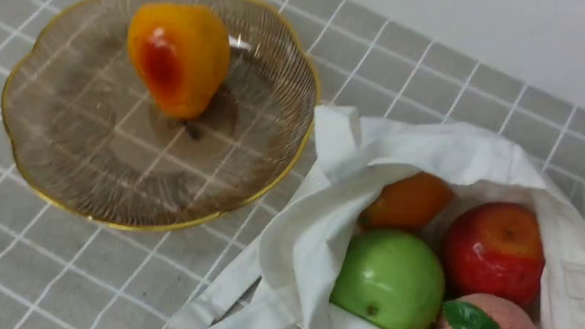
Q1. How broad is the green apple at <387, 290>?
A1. I'd estimate 67 millimetres.

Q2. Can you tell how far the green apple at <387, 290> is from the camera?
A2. Approximately 396 millimetres.

